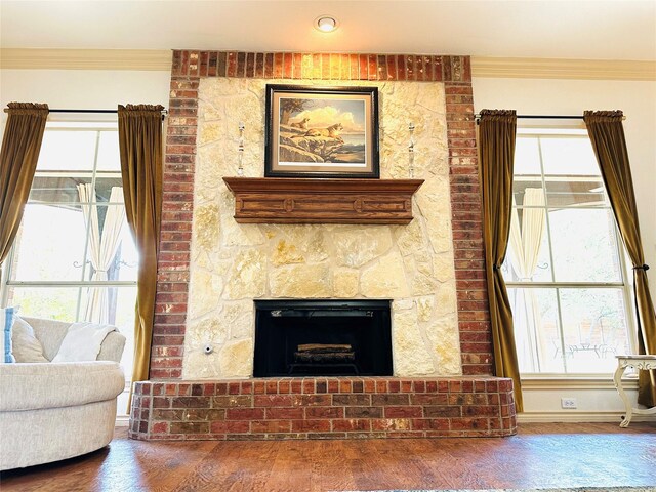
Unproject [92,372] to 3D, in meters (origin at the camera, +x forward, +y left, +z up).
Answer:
(2.13, 1.16, -0.62)

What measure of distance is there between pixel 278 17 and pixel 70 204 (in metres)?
2.17

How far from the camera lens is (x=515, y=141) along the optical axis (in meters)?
3.47

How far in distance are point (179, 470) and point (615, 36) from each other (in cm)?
416

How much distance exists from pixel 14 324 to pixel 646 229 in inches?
173

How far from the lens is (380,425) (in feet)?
8.62

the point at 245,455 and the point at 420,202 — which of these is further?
the point at 420,202

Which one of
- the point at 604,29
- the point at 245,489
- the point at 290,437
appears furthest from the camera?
the point at 604,29

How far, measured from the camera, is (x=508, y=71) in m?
3.64

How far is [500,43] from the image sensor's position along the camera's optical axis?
135 inches

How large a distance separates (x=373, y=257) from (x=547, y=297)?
1.43m

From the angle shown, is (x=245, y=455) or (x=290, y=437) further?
(x=290, y=437)

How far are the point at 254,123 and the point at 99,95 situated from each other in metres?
1.30

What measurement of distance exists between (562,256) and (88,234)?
3762 mm

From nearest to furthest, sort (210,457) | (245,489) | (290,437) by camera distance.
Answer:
(245,489), (210,457), (290,437)

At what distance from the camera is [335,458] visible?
2.12 m

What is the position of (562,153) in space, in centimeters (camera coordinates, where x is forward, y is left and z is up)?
(365, -198, 78)

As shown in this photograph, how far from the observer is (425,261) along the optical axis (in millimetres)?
3234

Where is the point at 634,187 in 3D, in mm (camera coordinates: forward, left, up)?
(3494, -2480, 476)

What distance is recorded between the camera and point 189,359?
3.02m

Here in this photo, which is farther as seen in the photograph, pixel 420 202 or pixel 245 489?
pixel 420 202

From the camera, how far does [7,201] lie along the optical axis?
323cm

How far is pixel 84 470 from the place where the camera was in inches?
75.5
